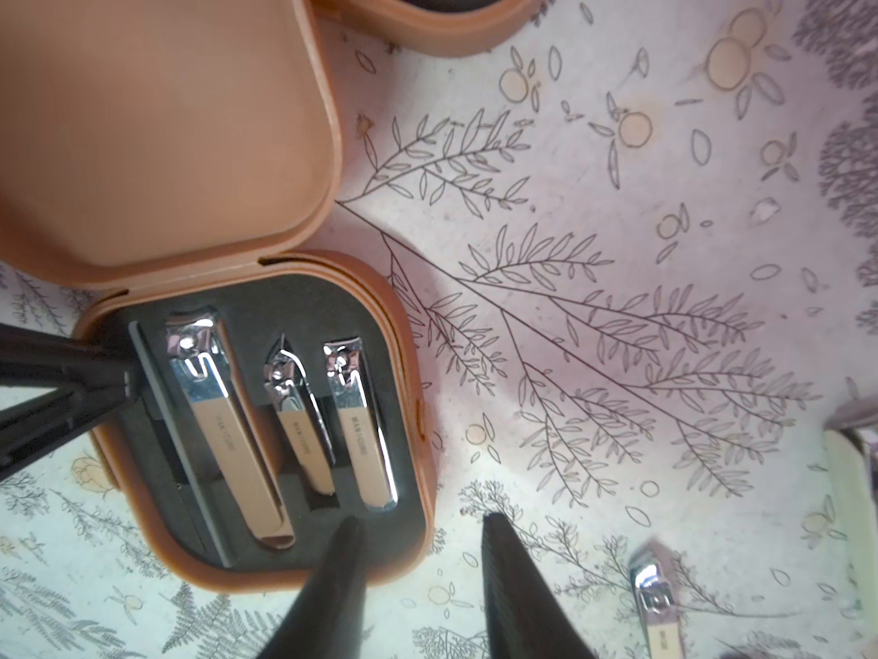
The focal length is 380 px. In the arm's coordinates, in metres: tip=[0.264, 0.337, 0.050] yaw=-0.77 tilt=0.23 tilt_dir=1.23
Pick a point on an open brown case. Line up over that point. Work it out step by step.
Open brown case: pixel (263, 579)
Spot straight below the gripper: (433, 465)
Error right in the picture ≈ -0.064 m
Error up in the picture ≈ -0.049 m
Picture right, in the arm's axes = (cos(yaw), sin(yaw)) = (cos(-0.77), sin(-0.77)) = (0.718, -0.696)
Picture up, in the arm's axes = (-sin(yaw), cos(yaw)) = (0.696, 0.718)
Move = error right * picture right + error up * picture up = -0.064 * (0.718, -0.696) + (-0.049) * (0.696, 0.718) = (-0.080, 0.009) m
New position = tip + move = (0.264, 0.337) + (-0.080, 0.009) = (0.184, 0.346) m
Length of the move = sqrt((-0.080)^2 + 0.009^2) = 0.081 m
Already lined up (within 0.02 m)? 0.081 >= 0.02, so no
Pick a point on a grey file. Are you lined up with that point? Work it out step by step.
Grey file: pixel (183, 451)
Spot straight below the gripper: (433, 465)
Error right in the picture ≈ -0.086 m
Error up in the picture ≈ 0.001 m
Picture right, in the arm's axes = (cos(yaw), sin(yaw)) = (cos(-0.77), sin(-0.77)) = (0.718, -0.696)
Picture up, in the arm's axes = (-sin(yaw), cos(yaw)) = (0.696, 0.718)
Move = error right * picture right + error up * picture up = -0.086 * (0.718, -0.696) + 0.001 * (0.696, 0.718) = (-0.061, 0.061) m
New position = tip + move = (0.264, 0.337) + (-0.061, 0.061) = (0.203, 0.398) m
Length of the move = sqrt((-0.061)^2 + 0.061^2) = 0.086 m
Lined up (within 0.02 m)? 0.086 >= 0.02, so no
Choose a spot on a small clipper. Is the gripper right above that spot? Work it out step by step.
Small clipper: pixel (656, 606)
Spot straight below the gripper: (433, 465)
Error right in the picture ≈ 0.078 m
Error up in the picture ≈ -0.046 m
Picture right, in the arm's axes = (cos(yaw), sin(yaw)) = (cos(-0.77), sin(-0.77)) = (0.718, -0.696)
Picture up, in the arm's axes = (-sin(yaw), cos(yaw)) = (0.696, 0.718)
Move = error right * picture right + error up * picture up = 0.078 * (0.718, -0.696) + (-0.046) * (0.696, 0.718) = (0.024, -0.087) m
New position = tip + move = (0.264, 0.337) + (0.024, -0.087) = (0.288, 0.250) m
Length of the move = sqrt(0.024^2 + (-0.087)^2) = 0.090 m
Lined up (within 0.02 m)? 0.090 >= 0.02, so no
